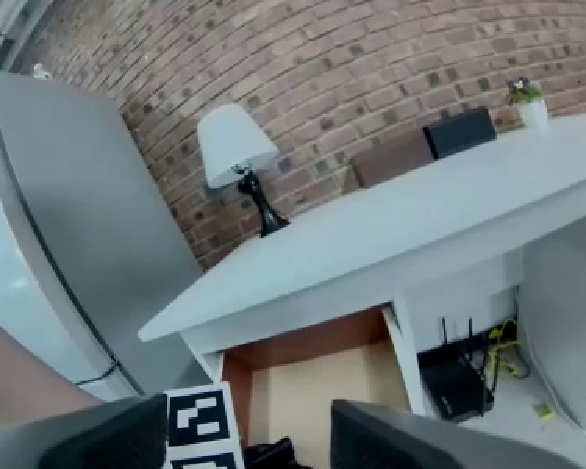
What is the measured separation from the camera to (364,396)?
319mm

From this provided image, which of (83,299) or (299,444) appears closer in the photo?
(299,444)

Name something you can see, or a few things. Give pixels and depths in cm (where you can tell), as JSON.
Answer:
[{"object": "wall", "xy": [369, 24]}, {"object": "desk", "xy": [432, 218], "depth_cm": 25.0}, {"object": "cube", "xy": [200, 446]}]

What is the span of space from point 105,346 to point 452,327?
101.9cm

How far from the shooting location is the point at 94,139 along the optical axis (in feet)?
1.78

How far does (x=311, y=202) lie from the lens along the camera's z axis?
79.9 centimetres

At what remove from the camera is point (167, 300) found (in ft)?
1.88

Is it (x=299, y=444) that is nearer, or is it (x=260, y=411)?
(x=299, y=444)

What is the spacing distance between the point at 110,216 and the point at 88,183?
0.10 meters

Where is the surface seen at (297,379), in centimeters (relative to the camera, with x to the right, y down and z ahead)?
(1.7, 26.1, 38.2)

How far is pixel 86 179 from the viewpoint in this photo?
467mm

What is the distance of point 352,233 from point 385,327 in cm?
16.6

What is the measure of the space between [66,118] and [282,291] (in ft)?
2.49

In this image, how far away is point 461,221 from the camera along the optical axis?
0.21 metres

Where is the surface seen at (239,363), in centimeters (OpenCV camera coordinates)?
(-9.5, 24.2, 39.1)

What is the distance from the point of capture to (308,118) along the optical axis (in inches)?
29.38

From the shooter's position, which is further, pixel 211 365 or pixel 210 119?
pixel 210 119

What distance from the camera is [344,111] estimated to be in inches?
28.91
